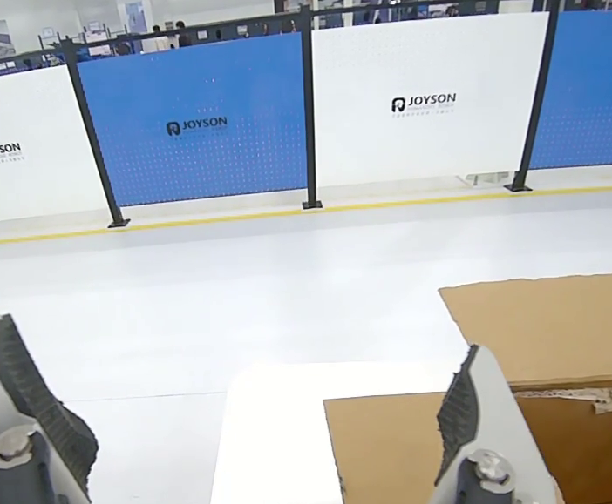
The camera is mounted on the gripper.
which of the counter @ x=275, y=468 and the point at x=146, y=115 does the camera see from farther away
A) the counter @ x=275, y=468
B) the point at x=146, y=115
B) the point at x=146, y=115

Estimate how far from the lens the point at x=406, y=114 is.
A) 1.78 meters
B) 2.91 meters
B) 2.91 meters

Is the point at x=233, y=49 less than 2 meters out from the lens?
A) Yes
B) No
B) No

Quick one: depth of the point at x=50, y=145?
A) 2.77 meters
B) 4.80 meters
A) 2.77 meters

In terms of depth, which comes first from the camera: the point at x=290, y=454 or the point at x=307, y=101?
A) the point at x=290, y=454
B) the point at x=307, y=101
A) the point at x=290, y=454

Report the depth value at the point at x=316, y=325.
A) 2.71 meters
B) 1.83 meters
B) 1.83 meters

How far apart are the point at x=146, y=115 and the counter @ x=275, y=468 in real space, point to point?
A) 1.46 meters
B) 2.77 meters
B) 2.77 meters

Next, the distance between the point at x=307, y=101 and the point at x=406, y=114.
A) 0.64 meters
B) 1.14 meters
A) 0.64 meters

